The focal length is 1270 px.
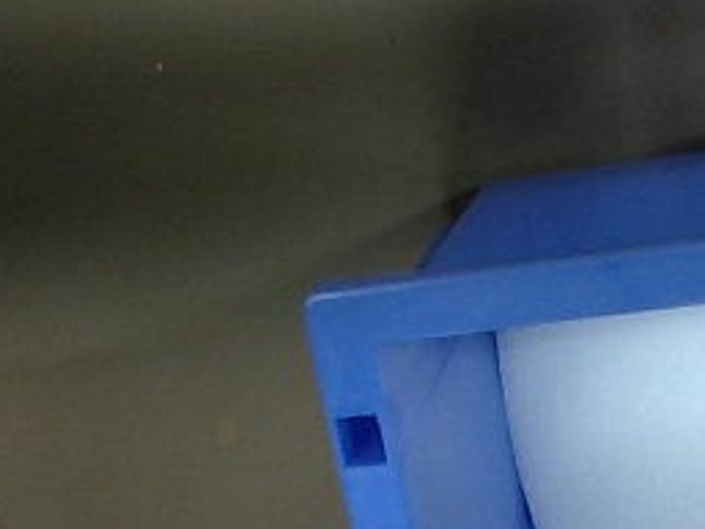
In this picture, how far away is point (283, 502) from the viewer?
1.332 ft

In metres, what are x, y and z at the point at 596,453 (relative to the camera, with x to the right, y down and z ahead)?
(0.067, 0.052, 0.347)

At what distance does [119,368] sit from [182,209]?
5.7cm

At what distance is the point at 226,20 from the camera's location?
1.214 feet

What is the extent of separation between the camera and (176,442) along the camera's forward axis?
41.0cm

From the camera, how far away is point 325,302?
0.234 metres

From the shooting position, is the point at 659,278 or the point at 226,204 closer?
the point at 659,278

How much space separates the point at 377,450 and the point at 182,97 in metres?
0.170

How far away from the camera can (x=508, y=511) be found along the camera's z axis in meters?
0.331

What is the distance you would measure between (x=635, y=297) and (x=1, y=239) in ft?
0.798

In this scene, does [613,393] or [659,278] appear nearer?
[659,278]

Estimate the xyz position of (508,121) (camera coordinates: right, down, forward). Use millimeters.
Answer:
(44, -41, 357)

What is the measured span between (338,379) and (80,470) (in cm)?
20.7

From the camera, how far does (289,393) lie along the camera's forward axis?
39.6cm

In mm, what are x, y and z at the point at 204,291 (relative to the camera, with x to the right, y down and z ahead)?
(-45, 8, 394)

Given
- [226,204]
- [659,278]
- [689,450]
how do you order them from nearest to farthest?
1. [659,278]
2. [689,450]
3. [226,204]

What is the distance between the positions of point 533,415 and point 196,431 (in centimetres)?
11.6

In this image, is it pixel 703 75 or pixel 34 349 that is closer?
pixel 703 75

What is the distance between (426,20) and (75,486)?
0.191m

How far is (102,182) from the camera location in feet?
1.288

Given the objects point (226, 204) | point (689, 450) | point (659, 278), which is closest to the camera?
point (659, 278)

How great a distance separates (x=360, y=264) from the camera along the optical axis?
1.246 ft

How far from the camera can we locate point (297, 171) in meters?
0.377
